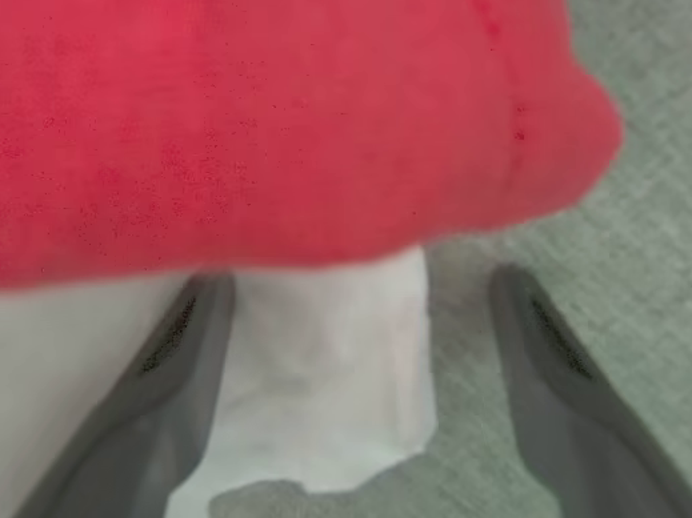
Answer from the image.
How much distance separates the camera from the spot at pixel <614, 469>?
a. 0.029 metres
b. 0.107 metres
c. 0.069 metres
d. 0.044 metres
c. 0.069 metres
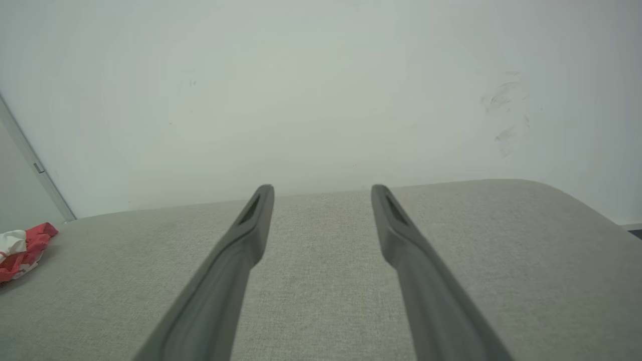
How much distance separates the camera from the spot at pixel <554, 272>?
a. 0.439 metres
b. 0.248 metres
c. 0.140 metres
b. 0.248 metres
